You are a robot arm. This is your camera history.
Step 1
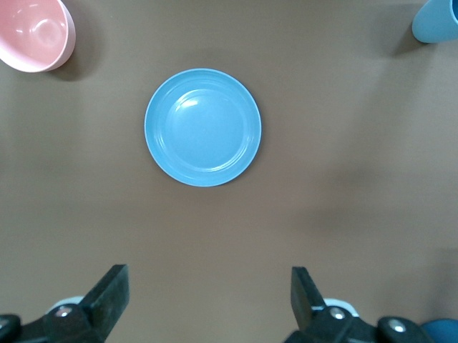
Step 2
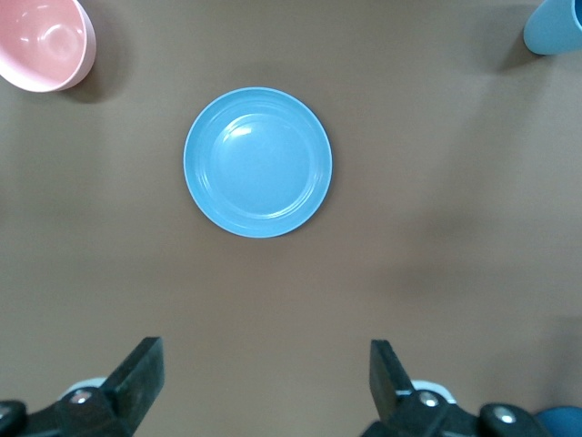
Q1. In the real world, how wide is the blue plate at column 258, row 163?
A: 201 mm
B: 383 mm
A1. A

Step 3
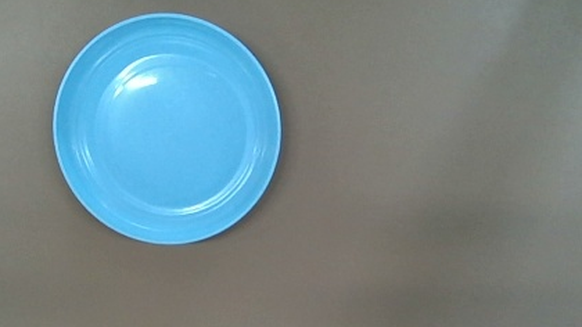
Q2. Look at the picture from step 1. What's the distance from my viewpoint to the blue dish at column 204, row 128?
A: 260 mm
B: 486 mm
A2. B

